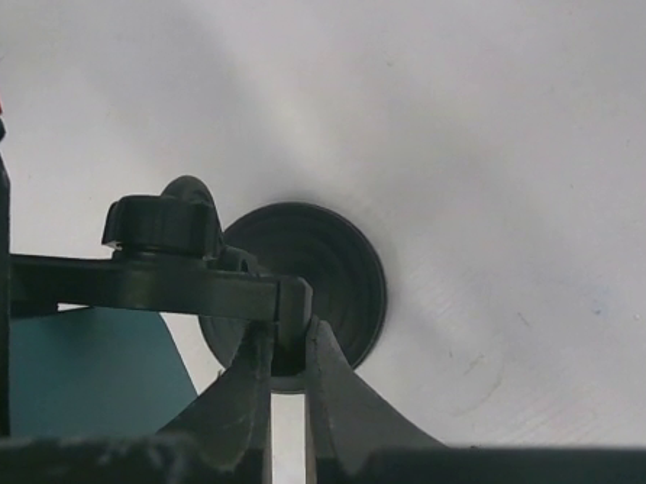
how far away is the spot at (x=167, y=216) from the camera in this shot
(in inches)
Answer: about 5.3 in
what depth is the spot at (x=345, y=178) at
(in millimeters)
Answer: about 350 mm
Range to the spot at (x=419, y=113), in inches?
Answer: about 13.6 in
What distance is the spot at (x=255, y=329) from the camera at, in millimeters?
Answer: about 135 mm
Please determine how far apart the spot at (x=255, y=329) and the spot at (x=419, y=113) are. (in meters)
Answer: about 0.243 m
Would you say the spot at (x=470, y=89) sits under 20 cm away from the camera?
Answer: no
